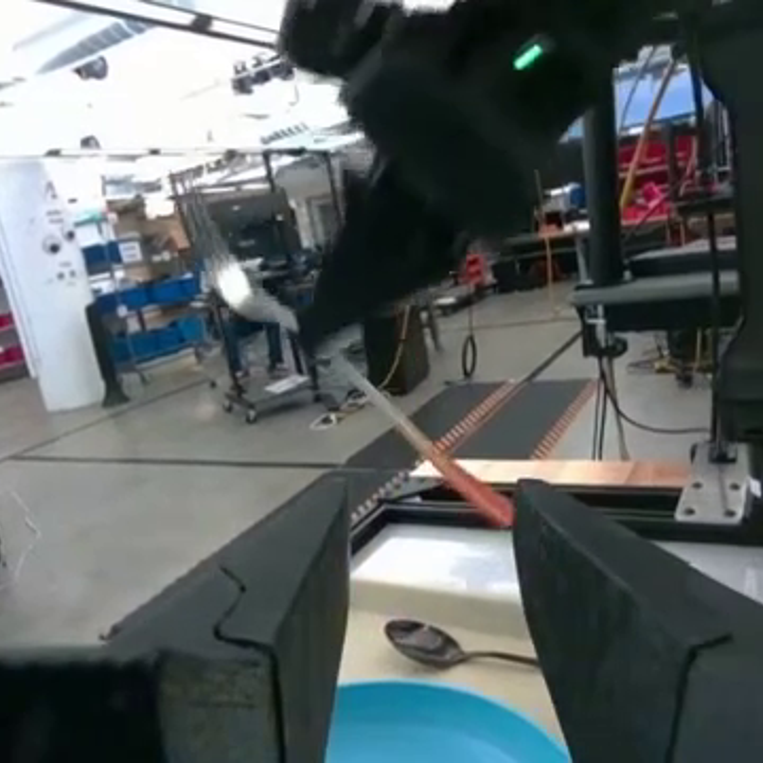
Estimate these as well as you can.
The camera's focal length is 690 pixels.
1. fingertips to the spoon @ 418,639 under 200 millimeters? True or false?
False.
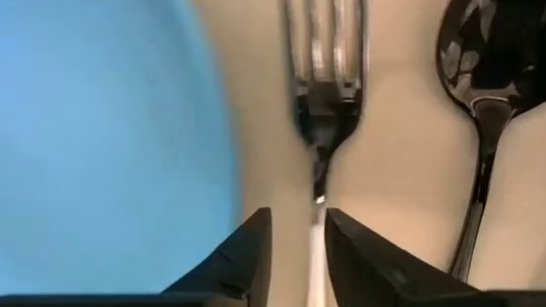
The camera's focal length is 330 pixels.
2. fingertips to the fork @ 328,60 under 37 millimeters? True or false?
False.
